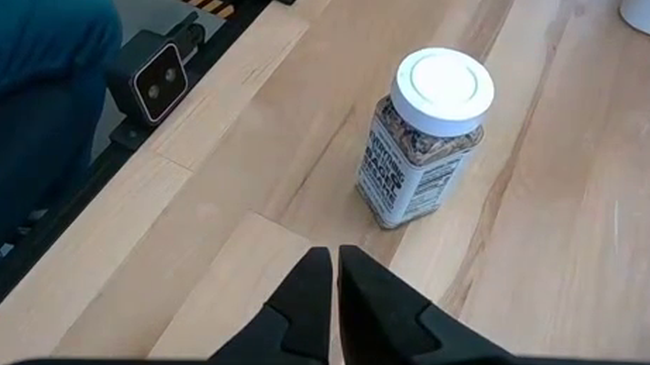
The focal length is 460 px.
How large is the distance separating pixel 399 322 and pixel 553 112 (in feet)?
1.085

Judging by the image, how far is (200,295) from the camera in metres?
0.259

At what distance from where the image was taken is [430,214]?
298 millimetres

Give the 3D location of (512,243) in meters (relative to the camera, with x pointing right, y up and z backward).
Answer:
(0.116, -0.038, -0.293)

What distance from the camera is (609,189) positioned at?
31.9 centimetres

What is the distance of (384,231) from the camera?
289 millimetres

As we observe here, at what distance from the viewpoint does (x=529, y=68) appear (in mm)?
373

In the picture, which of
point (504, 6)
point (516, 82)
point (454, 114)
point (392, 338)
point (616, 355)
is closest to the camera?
point (392, 338)

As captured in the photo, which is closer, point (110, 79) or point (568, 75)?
point (110, 79)

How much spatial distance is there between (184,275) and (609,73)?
356 millimetres

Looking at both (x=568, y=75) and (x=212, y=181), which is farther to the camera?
(x=568, y=75)

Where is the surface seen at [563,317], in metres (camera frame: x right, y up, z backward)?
(0.136, -0.078, -0.271)

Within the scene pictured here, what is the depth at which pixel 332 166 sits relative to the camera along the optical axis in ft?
1.021

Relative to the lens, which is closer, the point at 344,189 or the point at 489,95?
the point at 489,95

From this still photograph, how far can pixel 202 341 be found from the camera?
0.246 metres

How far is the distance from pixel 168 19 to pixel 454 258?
1576 mm

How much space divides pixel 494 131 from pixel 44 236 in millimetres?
311

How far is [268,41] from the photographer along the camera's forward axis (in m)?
0.368

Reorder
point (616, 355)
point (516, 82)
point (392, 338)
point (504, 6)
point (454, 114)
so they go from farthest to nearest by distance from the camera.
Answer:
point (504, 6) → point (516, 82) → point (616, 355) → point (454, 114) → point (392, 338)

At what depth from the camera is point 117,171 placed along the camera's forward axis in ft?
0.969

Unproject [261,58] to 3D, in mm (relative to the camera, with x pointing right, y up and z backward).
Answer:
(-51, 98, -358)

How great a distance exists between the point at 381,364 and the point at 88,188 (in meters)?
0.273

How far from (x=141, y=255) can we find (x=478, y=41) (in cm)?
30.9
